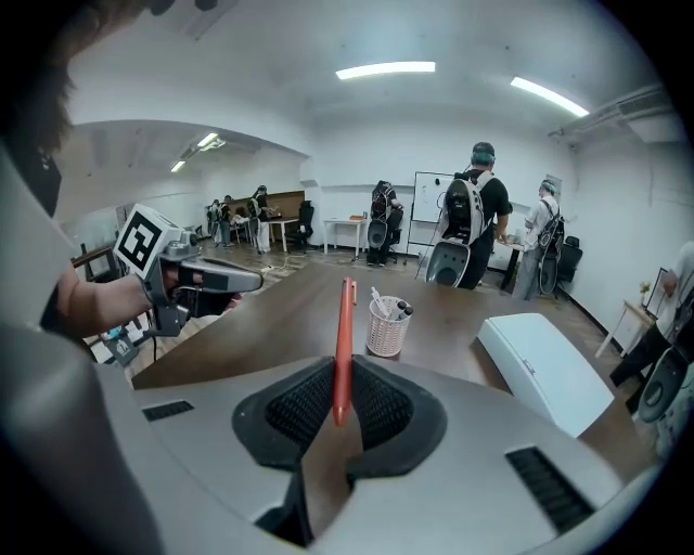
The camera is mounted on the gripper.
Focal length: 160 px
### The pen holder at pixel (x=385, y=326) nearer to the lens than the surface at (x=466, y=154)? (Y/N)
Y

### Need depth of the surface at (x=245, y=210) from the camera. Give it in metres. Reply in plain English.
4.45 metres from the camera.

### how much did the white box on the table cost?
can't tell from the photo

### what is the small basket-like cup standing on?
the brown table

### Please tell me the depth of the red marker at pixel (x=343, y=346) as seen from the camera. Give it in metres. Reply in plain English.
The depth is 0.12 metres.

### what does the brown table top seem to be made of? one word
wood

